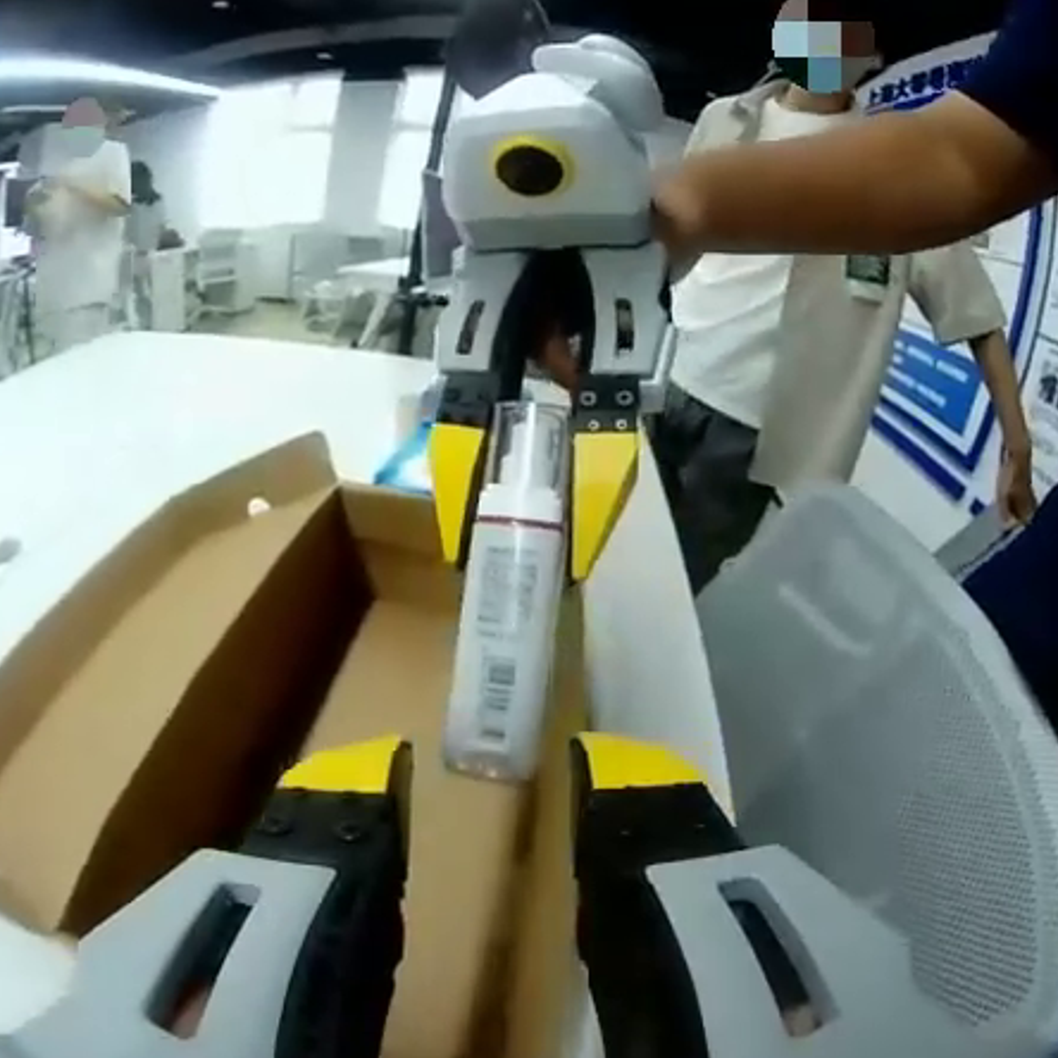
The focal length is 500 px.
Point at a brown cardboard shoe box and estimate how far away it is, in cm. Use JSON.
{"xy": [270, 623], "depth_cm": 23.2}
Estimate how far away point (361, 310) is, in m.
2.38
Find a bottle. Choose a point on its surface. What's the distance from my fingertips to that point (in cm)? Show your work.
Where the fingertips would meet: at (483, 710), depth: about 12.4 cm
Bottle: at (513, 580), depth: about 14.7 cm
Forward = object depth - fingertip depth = 14.7 - 12.4 = 2.3 cm
Right of the fingertips: about 0.9 cm
Down from the fingertips: about -3.2 cm
Straight-line distance = sqrt(forward^2 + right^2 + down^2) = sqrt(2.3^2 + 0.9^2 + (-3.2)^2) = 4.0 cm
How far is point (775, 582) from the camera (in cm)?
34.5
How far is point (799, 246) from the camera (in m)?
0.23
